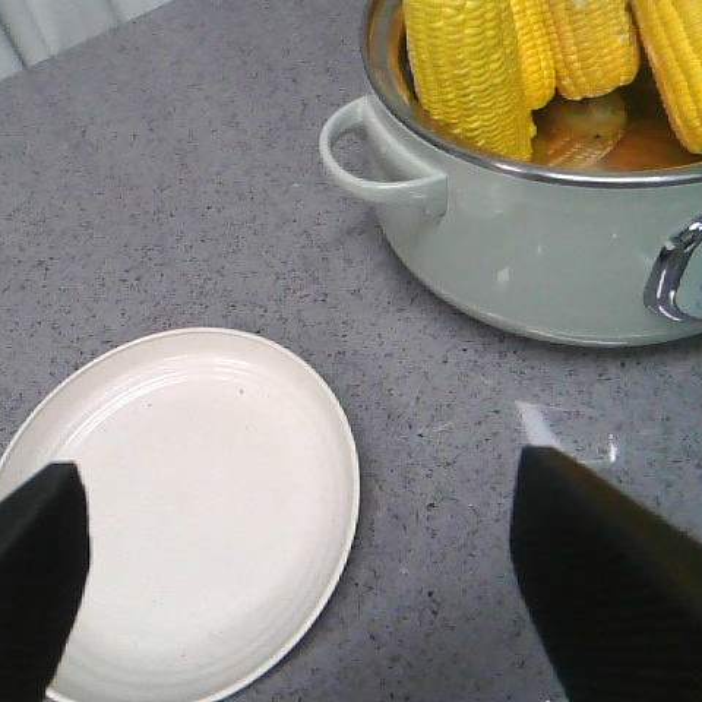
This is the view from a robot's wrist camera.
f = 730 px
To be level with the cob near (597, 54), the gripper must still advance 298 millimetres.
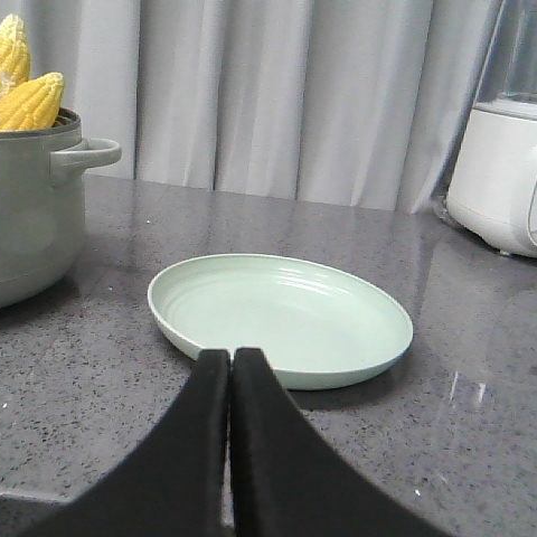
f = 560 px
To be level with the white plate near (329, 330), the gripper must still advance 275 millimetres.
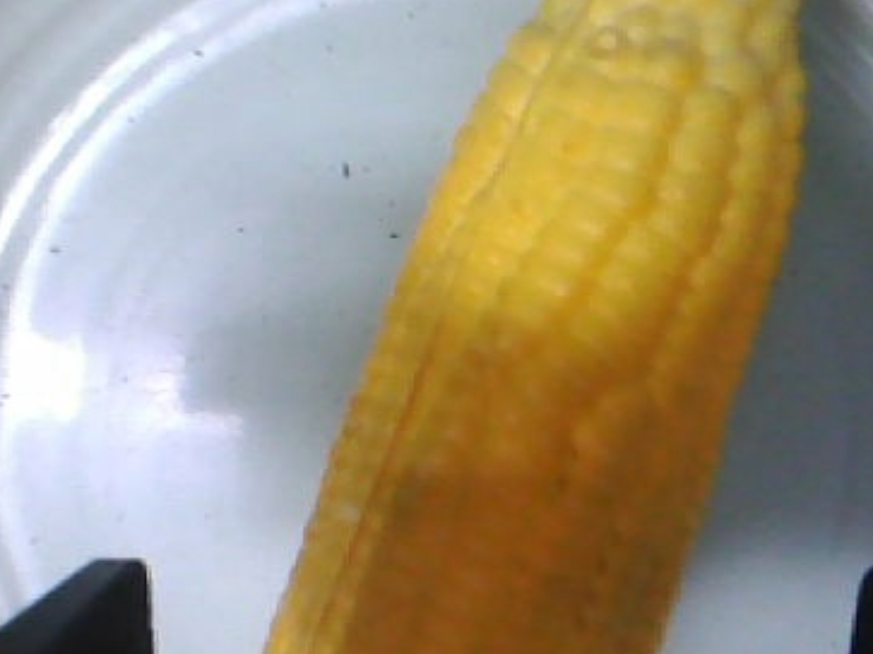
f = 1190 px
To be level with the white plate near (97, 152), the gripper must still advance 71 millimetres.
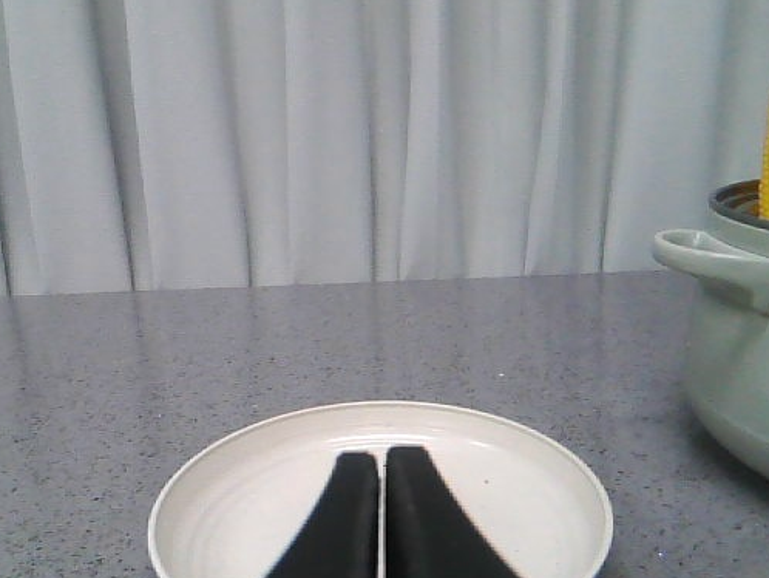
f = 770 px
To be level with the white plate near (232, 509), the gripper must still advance 199 millimetres.
